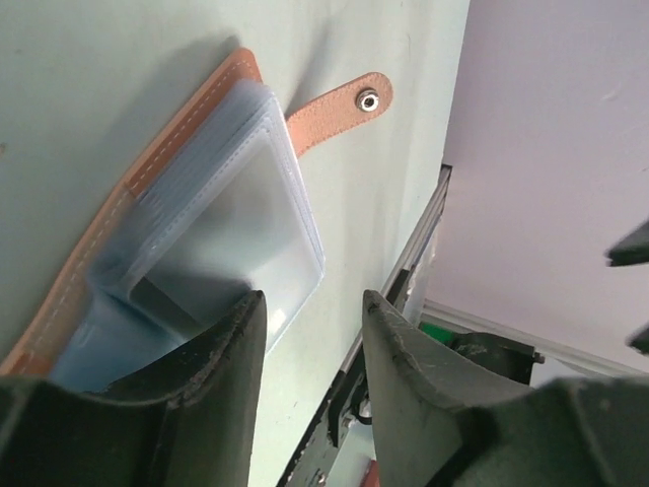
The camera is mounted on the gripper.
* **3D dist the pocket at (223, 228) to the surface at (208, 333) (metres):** 0.030
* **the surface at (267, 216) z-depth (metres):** 0.133
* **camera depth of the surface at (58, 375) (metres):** 0.094
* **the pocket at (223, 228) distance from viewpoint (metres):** 0.118
